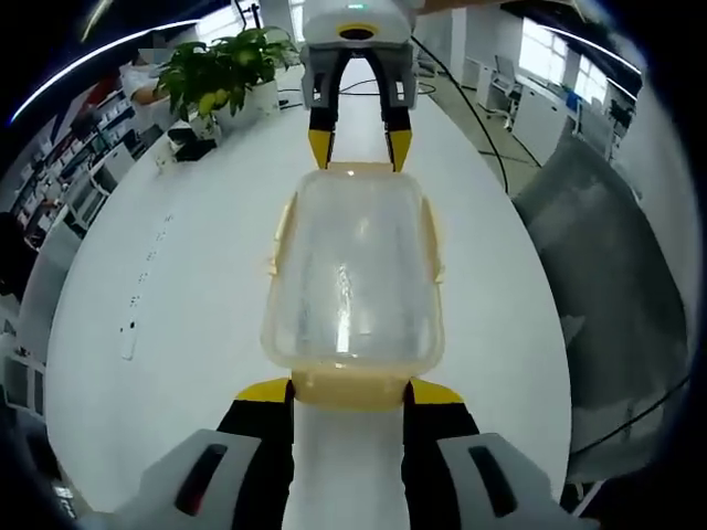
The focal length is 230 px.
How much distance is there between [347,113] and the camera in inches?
18.92

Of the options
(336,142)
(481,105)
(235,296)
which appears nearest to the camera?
(235,296)

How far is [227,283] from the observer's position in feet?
0.834

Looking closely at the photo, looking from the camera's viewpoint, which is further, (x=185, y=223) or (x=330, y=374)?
(x=185, y=223)

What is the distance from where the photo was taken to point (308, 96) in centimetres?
15.4

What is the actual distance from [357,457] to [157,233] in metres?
0.461

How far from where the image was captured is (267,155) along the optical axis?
39.8cm

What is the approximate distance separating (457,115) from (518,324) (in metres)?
3.107

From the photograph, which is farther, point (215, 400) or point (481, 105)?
point (481, 105)

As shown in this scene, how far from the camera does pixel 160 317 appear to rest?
23.5 centimetres

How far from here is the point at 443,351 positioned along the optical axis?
0.198 metres

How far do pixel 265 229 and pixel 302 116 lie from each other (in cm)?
39.7

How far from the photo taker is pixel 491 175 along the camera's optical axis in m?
0.335

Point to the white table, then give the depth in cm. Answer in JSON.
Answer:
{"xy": [165, 286], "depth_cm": 25.9}

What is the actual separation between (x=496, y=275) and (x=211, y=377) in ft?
1.111

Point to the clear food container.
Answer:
[356,277]

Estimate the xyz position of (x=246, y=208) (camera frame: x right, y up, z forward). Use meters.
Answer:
(-0.154, 0.098, 0.319)

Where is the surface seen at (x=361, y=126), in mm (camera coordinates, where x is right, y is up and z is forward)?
(27, 317, 433)

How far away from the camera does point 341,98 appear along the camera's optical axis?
0.553 m
